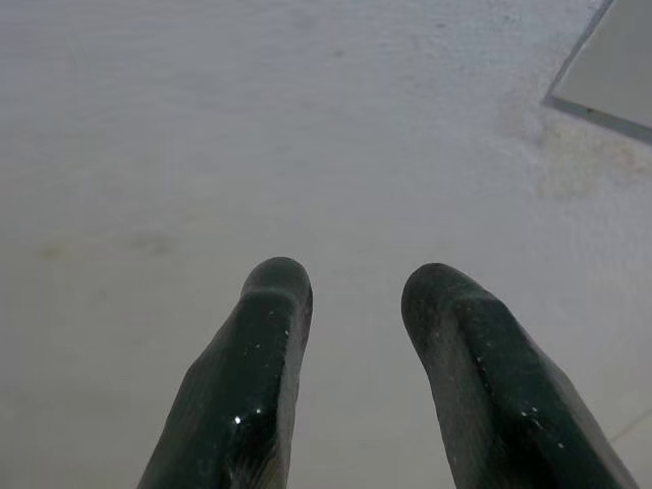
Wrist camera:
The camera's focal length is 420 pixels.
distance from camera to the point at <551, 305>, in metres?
roughly 0.333 metres

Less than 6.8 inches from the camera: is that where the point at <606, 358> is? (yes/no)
no

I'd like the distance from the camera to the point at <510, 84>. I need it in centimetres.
roughly 22.6 centimetres

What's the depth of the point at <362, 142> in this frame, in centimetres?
roughly 24.4 centimetres

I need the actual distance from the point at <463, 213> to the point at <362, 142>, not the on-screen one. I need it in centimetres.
roughly 8.7 centimetres

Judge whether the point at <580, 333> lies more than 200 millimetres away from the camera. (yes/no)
yes

